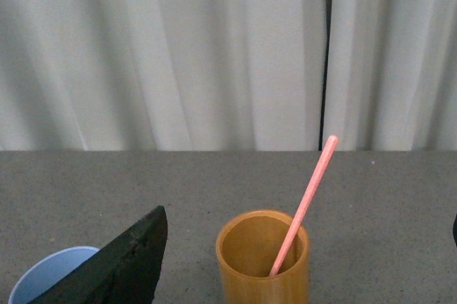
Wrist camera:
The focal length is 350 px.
Compute the x-y correction (end-effector frame, no approach) needed to point the gripper at the blue cup.
Move the gripper 8.4 inches to the left and 7.9 inches down.
So if I just push forward from here, do I pass within 2 inches of the thin pink chopstick? Reply YES or NO.
NO
How far is it, along the gripper's heading, from the fingertips to the thin pink chopstick?
Around 6.8 inches to go.
Along the line the hand is pointing, how far ahead of the fingertips does the blue cup lie?
Around 5.8 inches forward.
